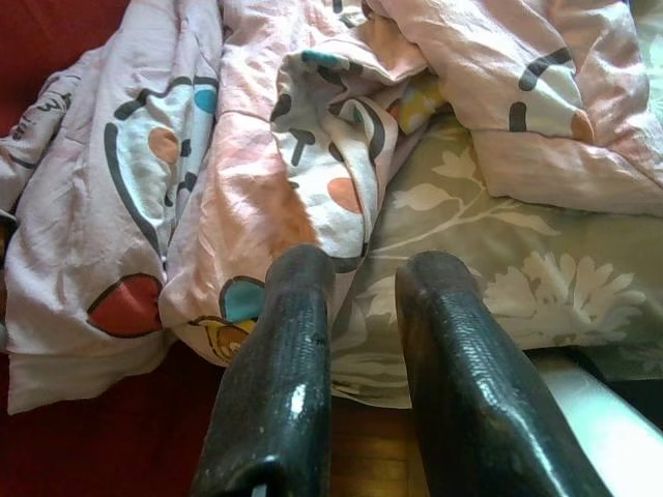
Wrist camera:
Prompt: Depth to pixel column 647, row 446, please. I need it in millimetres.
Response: 244 mm

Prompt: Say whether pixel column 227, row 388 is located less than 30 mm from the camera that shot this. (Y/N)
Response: N

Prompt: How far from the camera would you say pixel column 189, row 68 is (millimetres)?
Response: 387 mm

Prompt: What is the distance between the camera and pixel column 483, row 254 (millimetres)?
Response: 289 mm

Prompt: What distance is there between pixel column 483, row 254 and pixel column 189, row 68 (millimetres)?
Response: 312 mm

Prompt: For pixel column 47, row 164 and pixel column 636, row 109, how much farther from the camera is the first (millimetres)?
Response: 80 mm

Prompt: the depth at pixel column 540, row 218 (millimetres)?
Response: 280 mm

